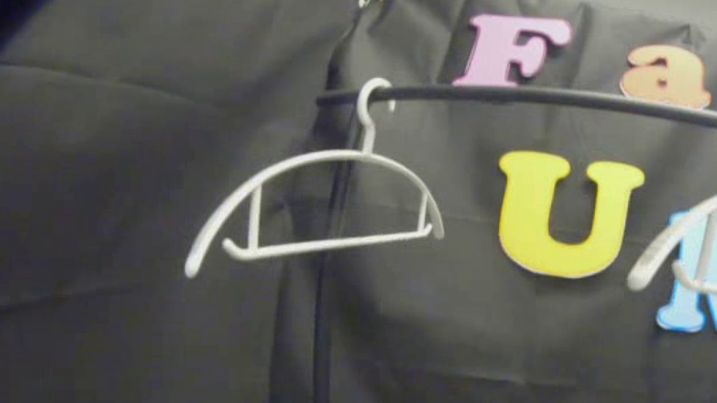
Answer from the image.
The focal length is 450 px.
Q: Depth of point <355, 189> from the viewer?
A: 1094mm
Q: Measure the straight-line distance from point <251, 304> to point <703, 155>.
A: 1154mm
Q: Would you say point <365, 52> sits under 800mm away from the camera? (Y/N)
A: N
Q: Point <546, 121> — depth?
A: 1003mm
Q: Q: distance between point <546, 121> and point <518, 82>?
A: 163mm
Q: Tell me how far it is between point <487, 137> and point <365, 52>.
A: 507mm
